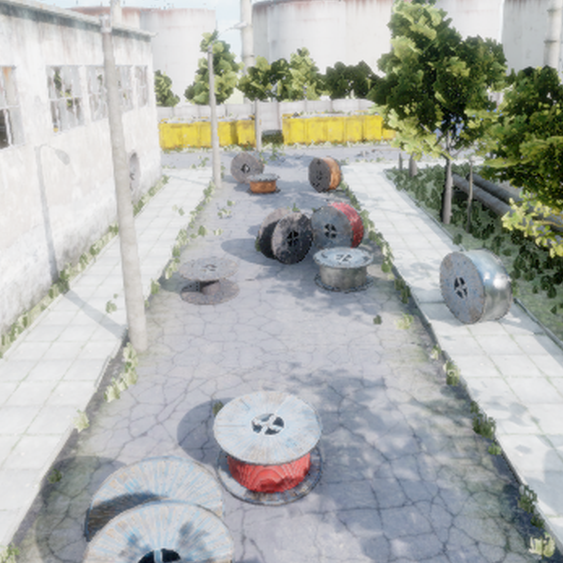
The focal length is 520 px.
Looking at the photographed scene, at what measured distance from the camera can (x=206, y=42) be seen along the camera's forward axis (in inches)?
2089

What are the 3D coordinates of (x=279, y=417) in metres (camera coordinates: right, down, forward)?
(-0.07, 2.57, 10.85)

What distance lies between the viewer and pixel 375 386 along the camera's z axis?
43.5 feet

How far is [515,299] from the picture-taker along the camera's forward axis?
17160 millimetres

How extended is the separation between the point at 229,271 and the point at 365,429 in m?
7.64

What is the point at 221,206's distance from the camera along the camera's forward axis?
1128 inches

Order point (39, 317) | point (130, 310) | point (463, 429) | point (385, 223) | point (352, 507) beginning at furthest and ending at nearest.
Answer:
1. point (385, 223)
2. point (39, 317)
3. point (130, 310)
4. point (463, 429)
5. point (352, 507)

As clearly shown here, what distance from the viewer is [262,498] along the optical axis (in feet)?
33.3

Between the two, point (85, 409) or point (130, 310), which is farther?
point (130, 310)

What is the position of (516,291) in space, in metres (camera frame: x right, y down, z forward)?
(7.66, 0.15, 17.91)

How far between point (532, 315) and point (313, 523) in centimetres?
984

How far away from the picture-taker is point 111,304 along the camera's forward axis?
55.7 ft

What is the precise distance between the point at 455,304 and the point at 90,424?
1065 centimetres

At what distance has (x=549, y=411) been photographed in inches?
488

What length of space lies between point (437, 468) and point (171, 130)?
4360 cm

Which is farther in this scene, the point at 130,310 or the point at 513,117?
the point at 130,310

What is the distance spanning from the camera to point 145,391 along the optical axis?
13.1 metres

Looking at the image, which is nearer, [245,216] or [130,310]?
[130,310]

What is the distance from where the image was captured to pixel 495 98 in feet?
177

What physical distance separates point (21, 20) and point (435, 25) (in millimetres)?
23650

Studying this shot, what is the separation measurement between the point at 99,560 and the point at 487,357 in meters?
10.5

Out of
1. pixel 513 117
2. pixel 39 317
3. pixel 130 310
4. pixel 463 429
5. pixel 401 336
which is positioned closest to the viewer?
pixel 463 429

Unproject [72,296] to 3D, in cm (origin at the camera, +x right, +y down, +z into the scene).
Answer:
(-744, 43, 1829)
